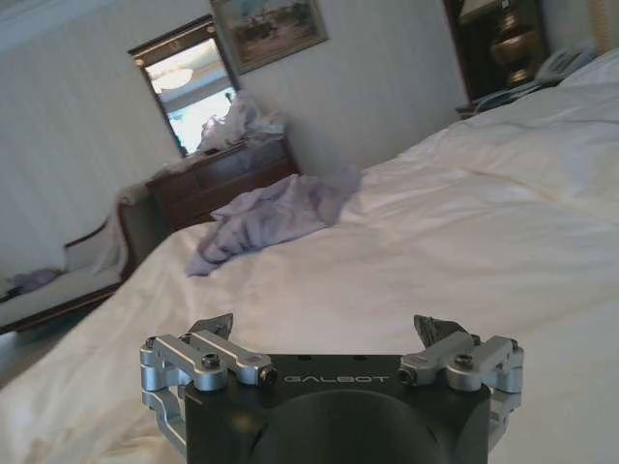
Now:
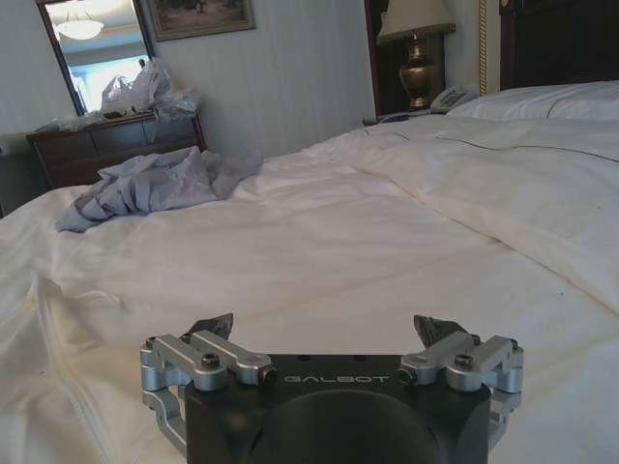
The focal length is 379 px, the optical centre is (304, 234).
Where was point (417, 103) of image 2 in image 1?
[518, 77]
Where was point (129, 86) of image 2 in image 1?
[221, 122]
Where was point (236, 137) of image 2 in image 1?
[324, 150]
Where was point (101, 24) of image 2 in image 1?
[190, 70]
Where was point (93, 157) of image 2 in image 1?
[200, 192]
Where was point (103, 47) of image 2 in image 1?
[195, 89]
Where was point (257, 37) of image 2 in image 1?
[331, 47]
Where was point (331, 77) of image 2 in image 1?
[412, 69]
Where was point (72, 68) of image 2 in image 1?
[172, 116]
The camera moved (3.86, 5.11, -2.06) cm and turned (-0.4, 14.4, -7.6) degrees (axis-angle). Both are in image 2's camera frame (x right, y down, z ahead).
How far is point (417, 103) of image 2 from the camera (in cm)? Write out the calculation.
Same point in image 1: (518, 77)
Lens distortion: small
With the camera's turn undone = (518, 77) rotated by (0.4, -14.4, 7.6) degrees = (423, 111)
Parallax in y = 111 − 103 = 8 px, too small to triangulate
Estimated depth ≈ 222.8 cm
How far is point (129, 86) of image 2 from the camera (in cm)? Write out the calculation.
Same point in image 1: (221, 122)
Lens distortion: small
With the camera's turn undone = (221, 122) rotated by (0.4, -14.4, 7.6) degrees = (131, 91)
Parallax in y = 91 − 86 = 5 px, too small to triangulate
Estimated depth ≈ 274.2 cm
